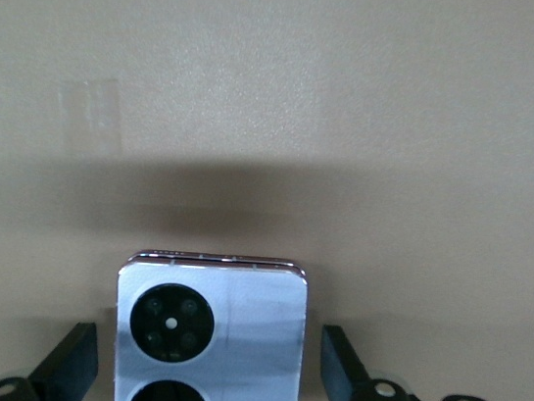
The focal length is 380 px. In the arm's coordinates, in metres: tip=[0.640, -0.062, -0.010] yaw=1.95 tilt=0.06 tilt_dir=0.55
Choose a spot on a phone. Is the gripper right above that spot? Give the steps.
Phone: at (240, 331)
Where the gripper would land: (210, 333)
Gap right in the image ≈ 0.013 m
Gap up in the image ≈ 0.012 m
Image right, in the arm's axes = (cos(yaw), sin(yaw)) = (cos(1.95), sin(1.95)) = (-0.370, 0.929)
Image up, in the arm's axes = (-sin(yaw), cos(yaw)) = (-0.929, -0.370)
Move = gap right × image right + gap up × image up = 0.013 × (-0.370, 0.929) + 0.012 × (-0.929, -0.370) = (-0.016, 0.008) m
Goal = tip + move = (0.640, -0.062) + (-0.016, 0.008) = (0.624, -0.054) m
Length of the move = √((-0.016)² + 0.008²) = 0.018 m
Lined up (within 0.02 m)? 0.018 < 0.02, so yes
